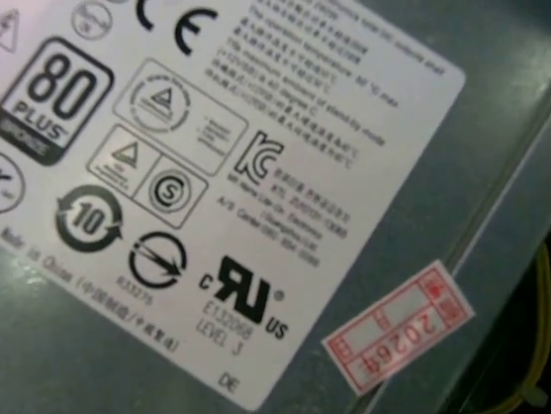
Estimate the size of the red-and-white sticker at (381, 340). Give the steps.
True size: about 1.5 cm
Edges: (340, 369), (457, 288)
Apparent size = sqrt((457 - 340)^2 + (369 - 288)^2) = 142 px
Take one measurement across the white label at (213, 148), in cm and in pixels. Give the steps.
True size: about 4.1 cm
Edges: (35, 31), (362, 246)
Apparent size = sqrt((362 - 35)^2 + (246 - 31)^2) = 391 px
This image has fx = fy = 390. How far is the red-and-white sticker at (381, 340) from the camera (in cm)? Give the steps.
Depth = focal length * true size / apparent size = 390 * 1.5 / 142 = 4.1 cm
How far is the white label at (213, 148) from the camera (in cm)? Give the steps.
Depth = focal length * true size / apparent size = 390 * 4.1 / 391 = 4.1 cm
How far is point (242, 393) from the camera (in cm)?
4.0
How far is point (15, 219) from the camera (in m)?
0.04
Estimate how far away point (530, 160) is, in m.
0.04
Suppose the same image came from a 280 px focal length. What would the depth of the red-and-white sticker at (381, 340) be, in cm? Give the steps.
Depth = focal length * true size / apparent size = 280 * 1.5 / 142 = 3.0 cm
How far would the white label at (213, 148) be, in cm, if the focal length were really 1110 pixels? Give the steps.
Depth = focal length * true size / apparent size = 1110 * 4.1 / 391 = 11.6 cm
